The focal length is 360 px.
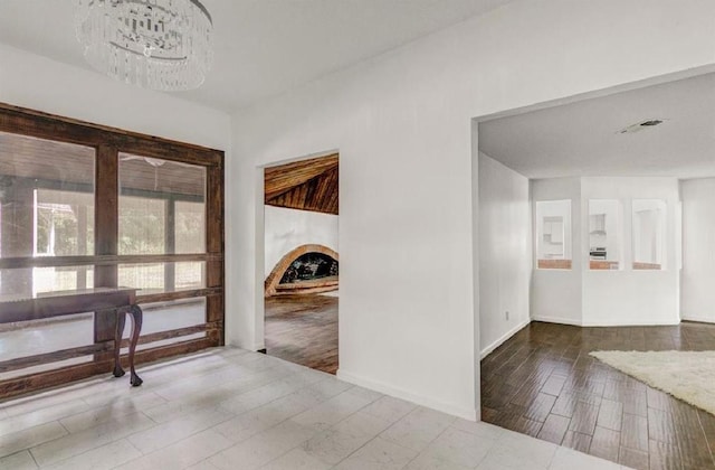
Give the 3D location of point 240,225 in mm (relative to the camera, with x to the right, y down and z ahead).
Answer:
(-1437, -117, 4434)

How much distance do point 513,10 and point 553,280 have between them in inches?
193

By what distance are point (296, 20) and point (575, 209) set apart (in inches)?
210

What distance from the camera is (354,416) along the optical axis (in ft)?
8.68

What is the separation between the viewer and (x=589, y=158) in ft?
15.3

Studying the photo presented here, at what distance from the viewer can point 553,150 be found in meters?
4.24

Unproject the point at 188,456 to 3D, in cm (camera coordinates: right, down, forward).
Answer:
(-102, 133, 217)

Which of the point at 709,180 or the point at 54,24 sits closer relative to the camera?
the point at 54,24

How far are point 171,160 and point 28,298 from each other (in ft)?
6.22

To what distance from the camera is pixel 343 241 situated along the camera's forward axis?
133 inches

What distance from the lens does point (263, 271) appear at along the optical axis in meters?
4.34

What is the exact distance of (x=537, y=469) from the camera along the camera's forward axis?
2.05 metres

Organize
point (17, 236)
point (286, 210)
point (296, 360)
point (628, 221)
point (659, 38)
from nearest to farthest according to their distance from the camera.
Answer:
point (659, 38)
point (17, 236)
point (296, 360)
point (628, 221)
point (286, 210)

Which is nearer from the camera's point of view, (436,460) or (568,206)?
(436,460)

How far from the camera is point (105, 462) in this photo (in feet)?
6.89

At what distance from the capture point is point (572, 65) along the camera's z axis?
7.19ft

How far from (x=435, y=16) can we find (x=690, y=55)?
1518 millimetres

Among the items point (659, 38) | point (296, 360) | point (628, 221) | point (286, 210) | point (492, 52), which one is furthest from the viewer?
point (286, 210)

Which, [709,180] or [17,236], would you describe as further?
[709,180]

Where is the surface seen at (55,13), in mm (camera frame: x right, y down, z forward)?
(-2198, -1605, 2619)

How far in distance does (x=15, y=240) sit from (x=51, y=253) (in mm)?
274

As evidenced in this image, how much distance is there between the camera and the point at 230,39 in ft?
9.61

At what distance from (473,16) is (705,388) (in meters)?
3.73
